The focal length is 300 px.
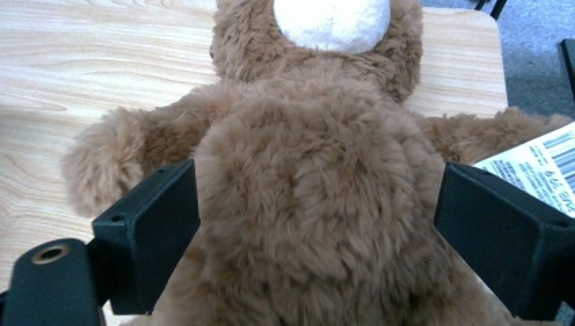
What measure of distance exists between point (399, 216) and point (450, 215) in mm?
18

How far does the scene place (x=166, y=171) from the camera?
0.09 m

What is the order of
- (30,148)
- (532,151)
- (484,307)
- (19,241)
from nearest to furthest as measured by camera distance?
(484,307) < (532,151) < (19,241) < (30,148)

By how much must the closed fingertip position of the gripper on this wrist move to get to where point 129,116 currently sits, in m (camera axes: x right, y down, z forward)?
(-0.078, -0.027, 0.017)

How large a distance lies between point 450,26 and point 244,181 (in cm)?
28.7

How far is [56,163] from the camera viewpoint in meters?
0.25

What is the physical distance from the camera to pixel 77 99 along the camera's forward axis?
0.29m

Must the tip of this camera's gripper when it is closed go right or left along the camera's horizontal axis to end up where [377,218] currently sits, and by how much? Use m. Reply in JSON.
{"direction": "right", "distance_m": 0.020}

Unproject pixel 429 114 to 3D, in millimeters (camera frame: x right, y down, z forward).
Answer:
(115, -39, 238)

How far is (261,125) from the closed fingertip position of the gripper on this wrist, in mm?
28

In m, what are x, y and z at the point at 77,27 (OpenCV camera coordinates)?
(-0.251, -0.162, 0.351)

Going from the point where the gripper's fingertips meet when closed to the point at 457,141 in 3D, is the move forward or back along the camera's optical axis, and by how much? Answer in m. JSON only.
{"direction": "forward", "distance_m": 0.034}

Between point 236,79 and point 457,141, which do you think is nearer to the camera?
point 457,141

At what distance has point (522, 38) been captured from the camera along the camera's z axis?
3.529 feet

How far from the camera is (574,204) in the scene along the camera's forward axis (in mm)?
118

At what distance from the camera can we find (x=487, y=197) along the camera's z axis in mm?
68

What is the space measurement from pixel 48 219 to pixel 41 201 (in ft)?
0.06

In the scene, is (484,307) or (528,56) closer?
(484,307)

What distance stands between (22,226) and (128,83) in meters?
0.15

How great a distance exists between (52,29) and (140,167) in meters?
0.36

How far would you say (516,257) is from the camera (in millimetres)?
61

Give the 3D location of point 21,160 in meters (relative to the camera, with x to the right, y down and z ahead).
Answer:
(-0.236, -0.001, 0.259)

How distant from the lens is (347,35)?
152mm

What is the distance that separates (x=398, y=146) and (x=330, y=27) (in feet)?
0.26

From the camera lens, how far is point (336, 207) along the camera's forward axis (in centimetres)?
9.6

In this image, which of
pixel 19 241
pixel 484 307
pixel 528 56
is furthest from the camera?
pixel 528 56
